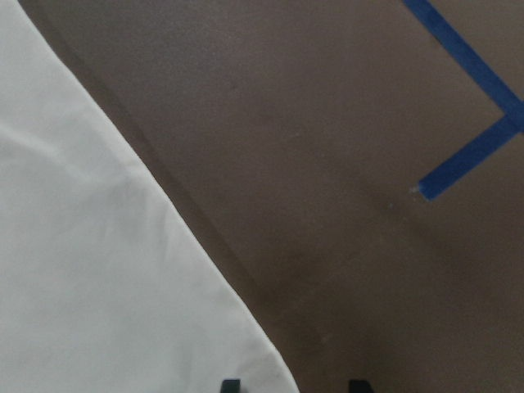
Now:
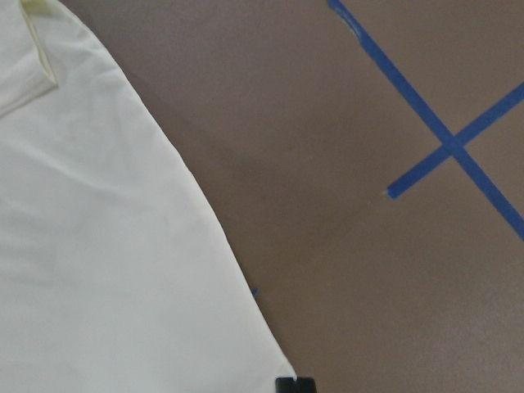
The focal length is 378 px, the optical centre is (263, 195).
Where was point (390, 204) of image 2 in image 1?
[425, 206]
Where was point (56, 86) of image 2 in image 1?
out of view
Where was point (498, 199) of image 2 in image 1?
out of view
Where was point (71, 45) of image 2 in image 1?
out of view
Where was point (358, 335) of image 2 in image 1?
out of view
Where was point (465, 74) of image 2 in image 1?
out of view
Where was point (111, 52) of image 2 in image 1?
out of view
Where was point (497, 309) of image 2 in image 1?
out of view
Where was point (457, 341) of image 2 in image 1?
out of view
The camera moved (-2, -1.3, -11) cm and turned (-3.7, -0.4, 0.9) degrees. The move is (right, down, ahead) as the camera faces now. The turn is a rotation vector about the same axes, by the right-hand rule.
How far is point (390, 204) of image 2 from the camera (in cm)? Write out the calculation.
In image 1: (425, 206)
Lens distortion: small
With the camera's turn undone = (425, 206) rotated by (3.7, 0.4, -0.9) degrees = (428, 179)
Disparity in x = 428 - 390 = 38 px
Pixels from centre = 428 - 263 = 165 px
Depth = (focal length * move right - pixels from centre * move ahead) / disparity = (378 * (-2) - 165 * (-11)) / 38 = (-756 - (-1815)) / 38 = 1059 / 38 = 27.9 cm
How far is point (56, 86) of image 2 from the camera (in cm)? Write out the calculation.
In image 1: out of view, so can't triangulate
Depth ~ 31.0 cm
